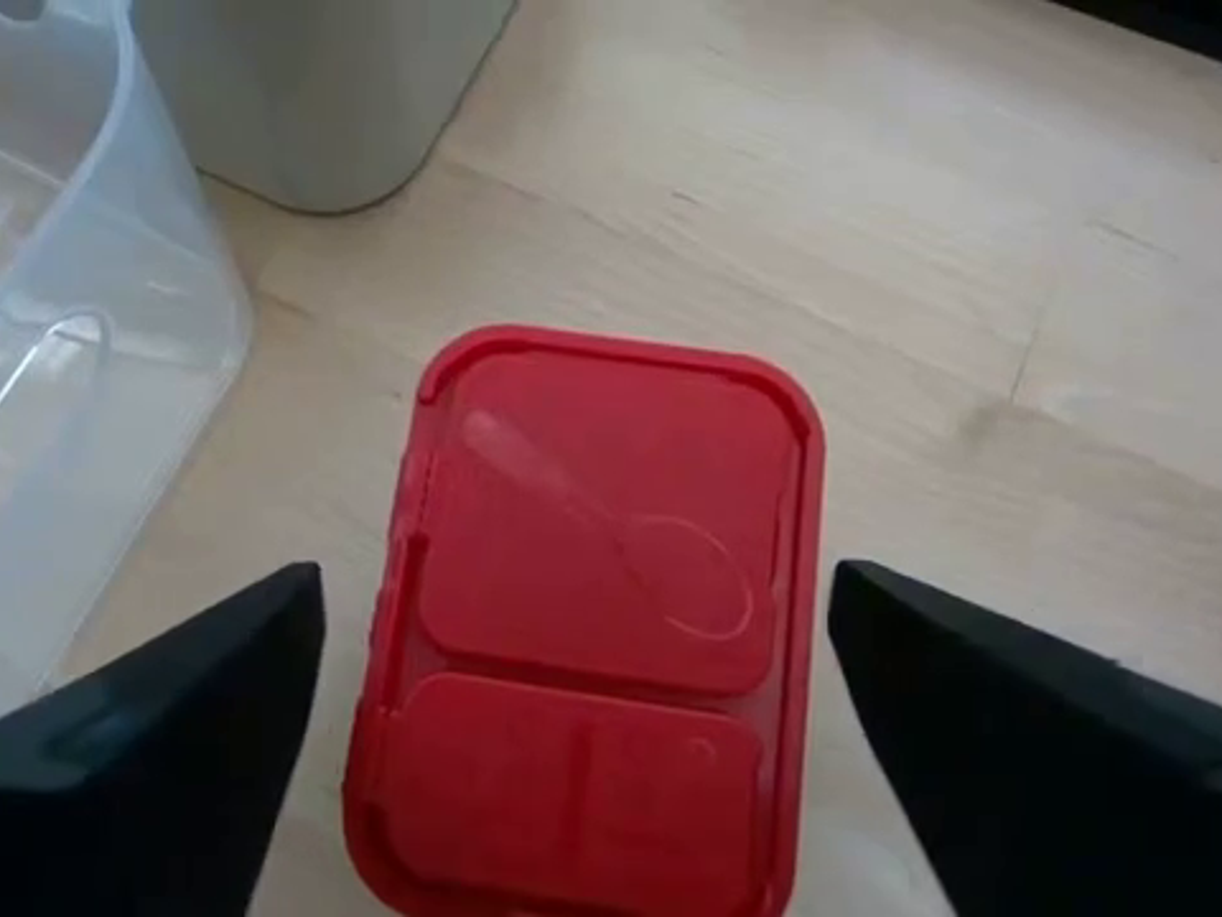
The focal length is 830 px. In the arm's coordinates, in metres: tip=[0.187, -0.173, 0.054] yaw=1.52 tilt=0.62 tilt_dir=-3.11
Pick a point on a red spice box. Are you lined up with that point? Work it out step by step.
Red spice box: at (591, 625)
Spot straight below the gripper: (575, 602)
Offset right in the picture ≈ 0.001 m
Offset up in the picture ≈ -0.005 m
Picture right, in the arm's axes = (cos(yaw), sin(yaw)) = (cos(1.52), sin(1.52)) = (0.051, 0.999)
Picture up, in the arm's axes = (-sin(yaw), cos(yaw)) = (-0.999, 0.051)
Move = offset right × picture right + offset up × picture up = 0.001 × (0.051, 0.999) + (-0.005) × (-0.999, 0.051) = (0.005, 0.001) m
New position = tip + move = (0.187, -0.173) + (0.005, 0.001) = (0.192, -0.172) m
Distance to move = √(0.005² + 0.001²) = 0.005 m
Lined up (within 0.02 m)? 0.005 < 0.02, so yes
